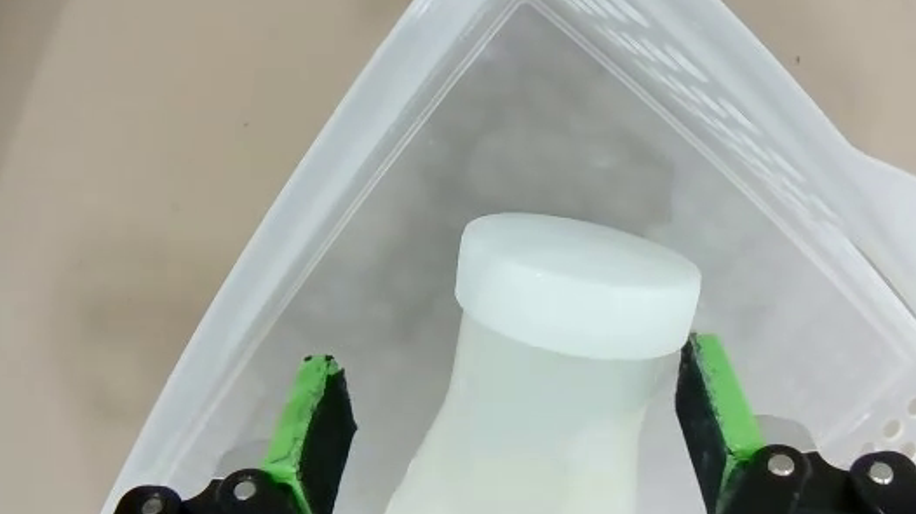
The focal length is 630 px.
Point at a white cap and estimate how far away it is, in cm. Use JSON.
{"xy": [558, 284], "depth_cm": 11.3}
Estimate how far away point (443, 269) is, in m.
0.17
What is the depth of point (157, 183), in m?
0.15
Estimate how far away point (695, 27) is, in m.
0.07
